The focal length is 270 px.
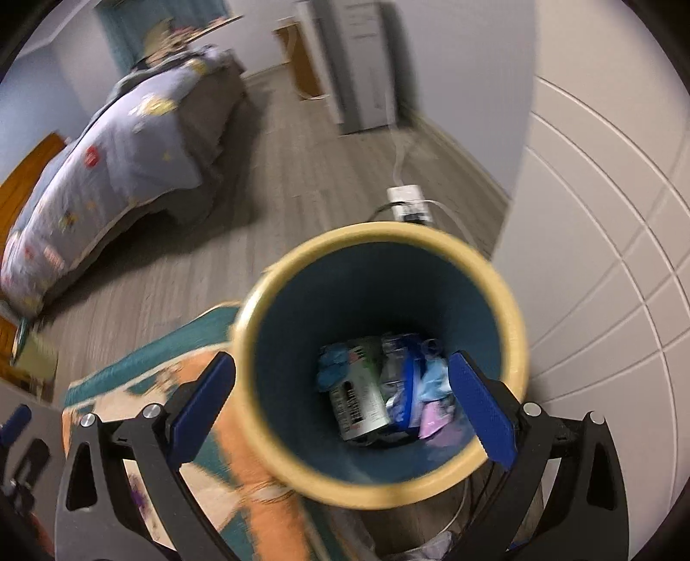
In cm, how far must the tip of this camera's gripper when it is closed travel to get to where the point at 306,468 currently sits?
12.0

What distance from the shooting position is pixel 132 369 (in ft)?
0.863

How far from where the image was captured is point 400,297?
34.1 centimetres

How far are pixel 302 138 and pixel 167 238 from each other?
67.0 cm

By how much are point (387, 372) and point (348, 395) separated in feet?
0.215

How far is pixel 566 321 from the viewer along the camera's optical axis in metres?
0.227

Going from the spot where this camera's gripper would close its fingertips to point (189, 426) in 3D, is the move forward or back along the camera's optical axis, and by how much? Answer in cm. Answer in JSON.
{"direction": "back", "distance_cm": 6.3}

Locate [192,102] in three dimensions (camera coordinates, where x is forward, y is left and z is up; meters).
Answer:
(0.730, 0.579, 0.699)

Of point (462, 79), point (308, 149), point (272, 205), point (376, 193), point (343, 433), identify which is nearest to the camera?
point (343, 433)

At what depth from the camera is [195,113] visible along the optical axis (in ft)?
2.501

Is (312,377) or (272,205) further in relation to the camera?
(272,205)

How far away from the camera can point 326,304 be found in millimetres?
325

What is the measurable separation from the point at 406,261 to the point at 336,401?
22.7 cm

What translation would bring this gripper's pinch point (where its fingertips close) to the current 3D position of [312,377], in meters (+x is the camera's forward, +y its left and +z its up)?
(0.232, 0.043, -0.099)

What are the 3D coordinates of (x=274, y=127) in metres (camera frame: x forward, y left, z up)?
(1.127, 0.334, 0.772)

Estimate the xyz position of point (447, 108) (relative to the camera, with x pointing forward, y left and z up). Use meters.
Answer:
(0.591, -0.301, 0.492)

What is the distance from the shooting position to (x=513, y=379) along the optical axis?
6.40 inches

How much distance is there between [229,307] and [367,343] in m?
0.208

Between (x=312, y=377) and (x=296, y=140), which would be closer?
(x=312, y=377)

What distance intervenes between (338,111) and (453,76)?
0.483 m

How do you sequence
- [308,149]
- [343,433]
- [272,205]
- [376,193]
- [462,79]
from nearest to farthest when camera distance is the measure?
1. [343,433]
2. [462,79]
3. [376,193]
4. [272,205]
5. [308,149]

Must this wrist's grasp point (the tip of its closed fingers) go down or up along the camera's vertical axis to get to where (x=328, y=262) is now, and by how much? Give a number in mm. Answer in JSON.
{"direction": "up", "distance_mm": 58}

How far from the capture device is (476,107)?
0.462 metres

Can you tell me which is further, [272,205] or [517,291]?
[272,205]

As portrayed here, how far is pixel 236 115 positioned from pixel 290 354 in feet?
5.890

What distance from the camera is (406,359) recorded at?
1.187 ft

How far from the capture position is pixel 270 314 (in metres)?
0.260
